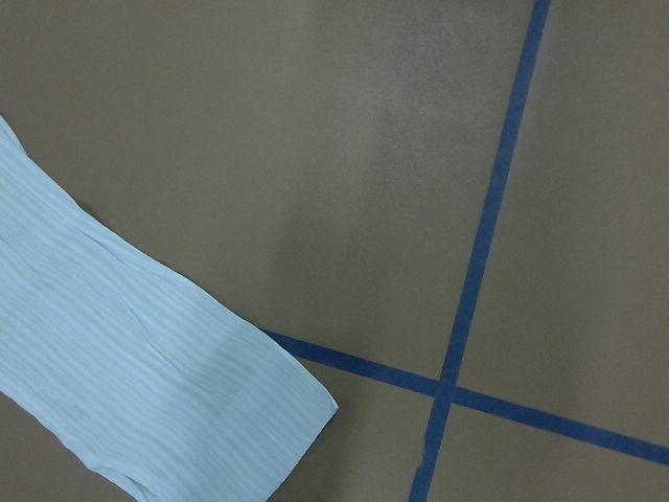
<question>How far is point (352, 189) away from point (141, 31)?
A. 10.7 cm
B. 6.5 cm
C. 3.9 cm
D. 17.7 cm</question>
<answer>D. 17.7 cm</answer>
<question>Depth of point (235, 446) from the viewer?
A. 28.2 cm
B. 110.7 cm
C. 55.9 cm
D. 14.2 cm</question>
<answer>A. 28.2 cm</answer>
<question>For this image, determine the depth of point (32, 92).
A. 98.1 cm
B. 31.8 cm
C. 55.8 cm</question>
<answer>B. 31.8 cm</answer>
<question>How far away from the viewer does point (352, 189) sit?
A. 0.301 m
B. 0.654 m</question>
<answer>A. 0.301 m</answer>
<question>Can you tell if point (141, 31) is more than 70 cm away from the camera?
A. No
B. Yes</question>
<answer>A. No</answer>
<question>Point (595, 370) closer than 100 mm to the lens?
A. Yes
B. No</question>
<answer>B. No</answer>
